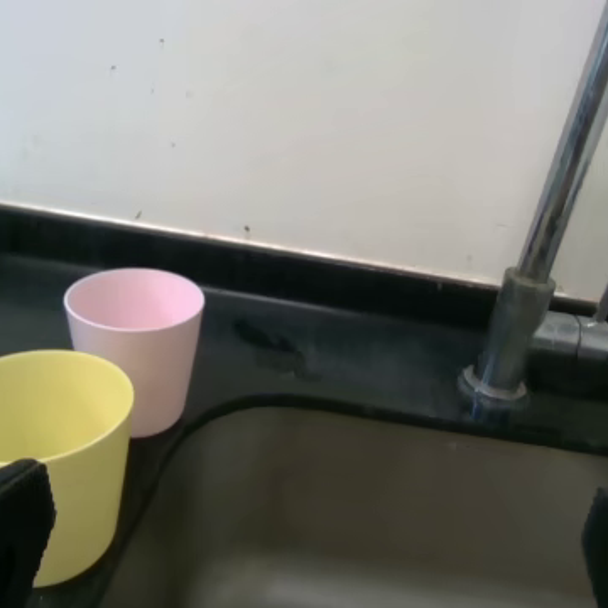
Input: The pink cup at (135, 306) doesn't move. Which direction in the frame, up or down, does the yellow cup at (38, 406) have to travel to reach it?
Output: up
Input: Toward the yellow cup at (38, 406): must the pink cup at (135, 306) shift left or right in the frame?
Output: left
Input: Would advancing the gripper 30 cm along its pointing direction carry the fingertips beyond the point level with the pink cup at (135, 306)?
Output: yes
